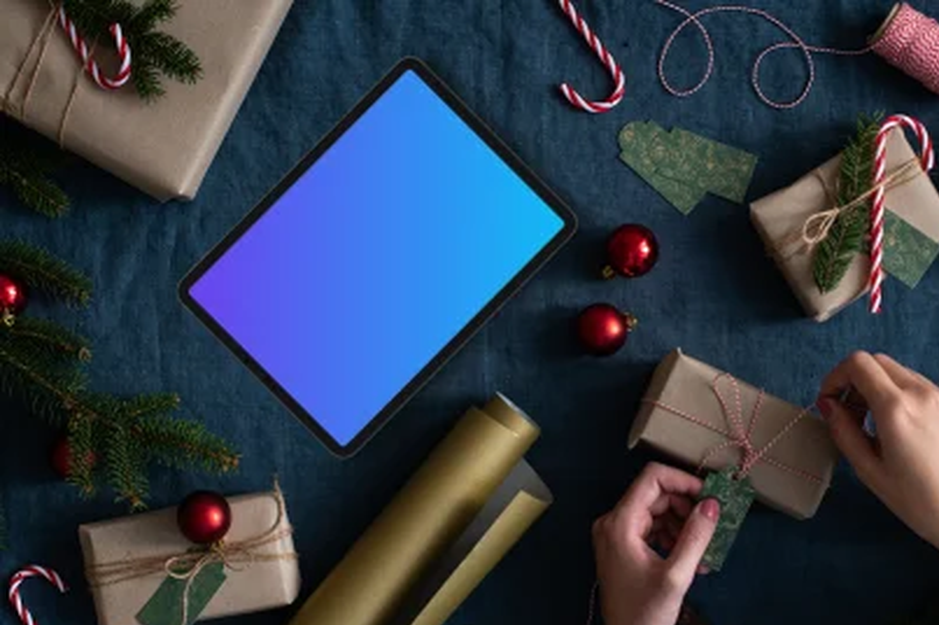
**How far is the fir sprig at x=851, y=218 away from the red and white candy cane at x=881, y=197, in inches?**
Best guess: 1.1 inches.

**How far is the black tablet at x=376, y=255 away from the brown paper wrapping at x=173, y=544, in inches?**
Best guess: 10.1 inches.

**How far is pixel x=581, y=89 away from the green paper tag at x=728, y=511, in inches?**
Best guess: 13.2 inches.

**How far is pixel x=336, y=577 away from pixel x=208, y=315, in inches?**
Best guess: 8.5 inches.

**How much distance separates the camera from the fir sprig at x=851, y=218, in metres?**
I'd estimate 1.210 metres.

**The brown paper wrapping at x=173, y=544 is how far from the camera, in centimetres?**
That's 121.9 centimetres.

